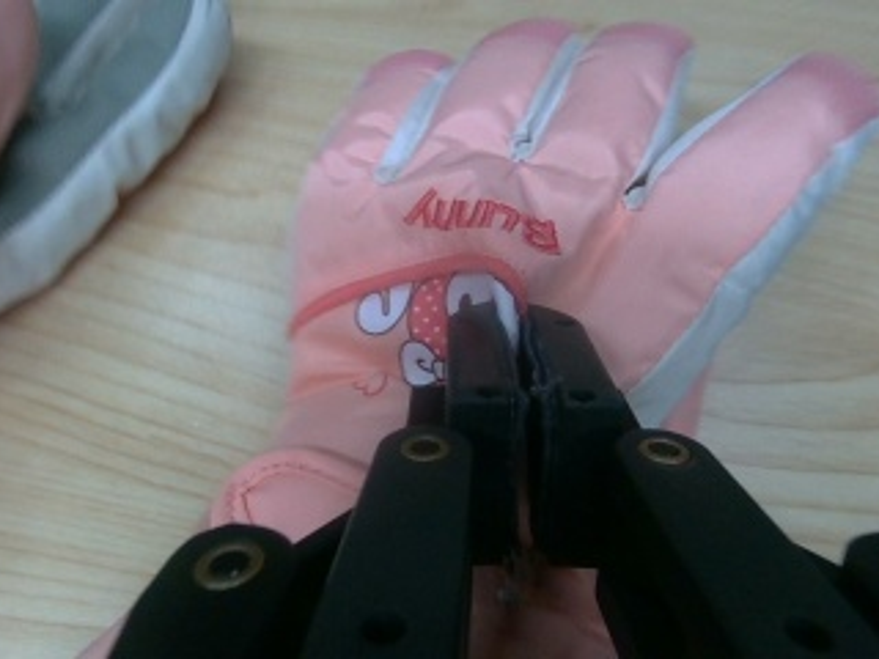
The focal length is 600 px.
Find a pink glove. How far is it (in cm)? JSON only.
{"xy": [509, 188], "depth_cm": 13.5}
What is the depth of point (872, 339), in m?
0.16
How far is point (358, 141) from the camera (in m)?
0.16
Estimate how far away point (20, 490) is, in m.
0.14
